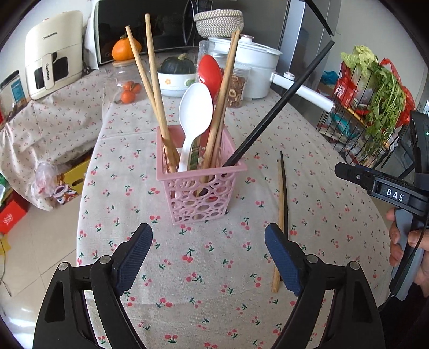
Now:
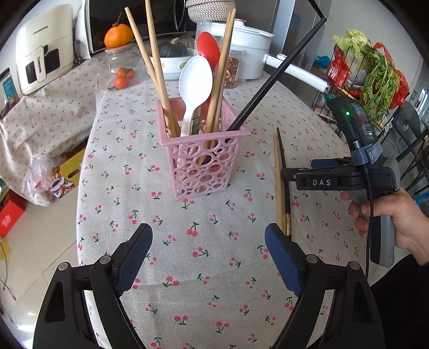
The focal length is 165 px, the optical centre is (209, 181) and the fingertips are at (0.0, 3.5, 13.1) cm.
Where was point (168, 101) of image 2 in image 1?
[167, 129]
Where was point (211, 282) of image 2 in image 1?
[203, 306]
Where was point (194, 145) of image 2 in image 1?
[190, 179]
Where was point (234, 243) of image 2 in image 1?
[228, 270]
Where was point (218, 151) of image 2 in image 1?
[215, 185]
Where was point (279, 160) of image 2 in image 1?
[280, 186]
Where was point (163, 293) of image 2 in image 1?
[155, 312]
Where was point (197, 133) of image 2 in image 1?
[196, 163]
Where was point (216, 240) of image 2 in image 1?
[210, 267]
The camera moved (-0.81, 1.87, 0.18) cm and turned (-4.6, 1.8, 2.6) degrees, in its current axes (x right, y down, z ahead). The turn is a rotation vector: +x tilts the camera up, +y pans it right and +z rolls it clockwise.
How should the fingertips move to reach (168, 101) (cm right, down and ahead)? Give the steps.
Same point in image 1: (167, 129)
Lens distortion: too large to triangulate
Estimated depth ≈ 15.0 cm
Right of the camera ≈ -4.2 cm
Down from the camera ≈ -8.1 cm
Offset = (right, down, depth) − fingertips = (-4.2, -8.1, 15.0) − (0.0, 3.5, 13.1) = (-4.2, -11.6, 1.9) cm
Between the fingers? no
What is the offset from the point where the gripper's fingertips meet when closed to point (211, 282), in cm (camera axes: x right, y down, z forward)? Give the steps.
Same point in image 1: (203, 306)
Lens distortion: too large to triangulate
Estimated depth ≈ 15.1 cm
Right of the camera ≈ 0.2 cm
Down from the camera ≈ 10.6 cm
Offset = (right, down, depth) − fingertips = (0.2, 10.6, 15.1) − (0.0, 3.5, 13.1) = (0.2, 7.1, 2.0) cm
Between the fingers? no
